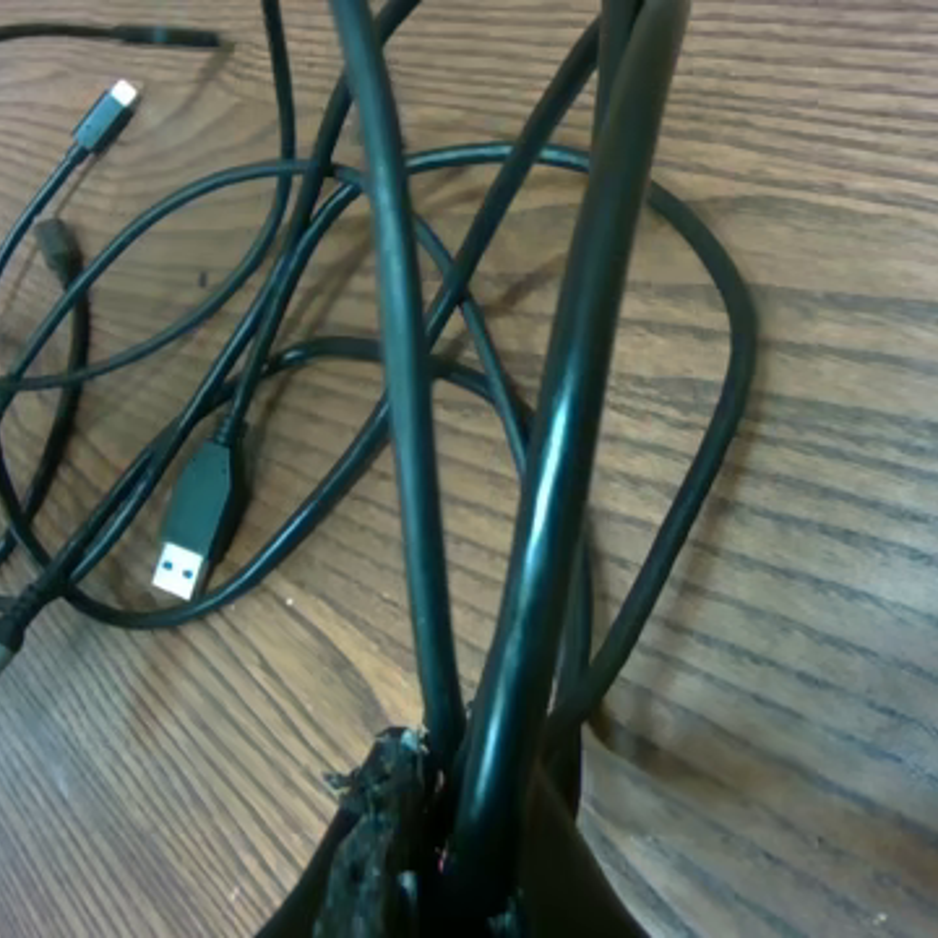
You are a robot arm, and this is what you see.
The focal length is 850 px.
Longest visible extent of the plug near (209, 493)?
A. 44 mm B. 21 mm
A
